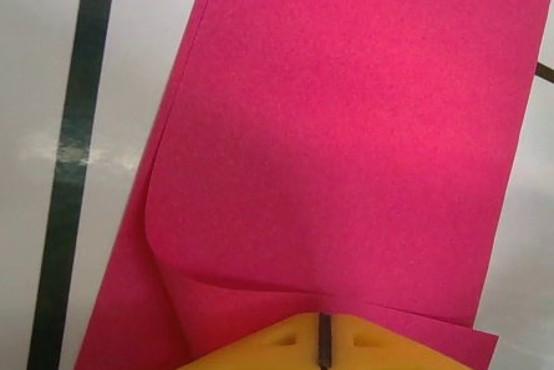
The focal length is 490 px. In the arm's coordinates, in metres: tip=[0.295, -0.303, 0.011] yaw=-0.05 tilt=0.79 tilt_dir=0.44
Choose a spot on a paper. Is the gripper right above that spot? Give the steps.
Paper: at (357, 109)
Going straight down, the gripper lands at: (314, 333)
Error right in the picture ≈ 0.011 m
Error up in the picture ≈ 0.044 m
Picture right, in the arm's axes = (cos(yaw), sin(yaw)) = (cos(-0.05), sin(-0.05)) = (0.999, -0.050)
Picture up, in the arm's axes = (-sin(yaw), cos(yaw)) = (0.050, 0.999)
Move = error right · picture right + error up · picture up = 0.011 · (0.999, -0.050) + 0.044 · (0.050, 0.999) = (0.013, 0.043) m
New position = tip + move = (0.295, -0.303) + (0.013, 0.043) = (0.308, -0.260) m
Length of the move = √(0.013² + 0.043²) = 0.045 m
Lined up (within 0.02 m)? 0.045 ≥ 0.02, so no
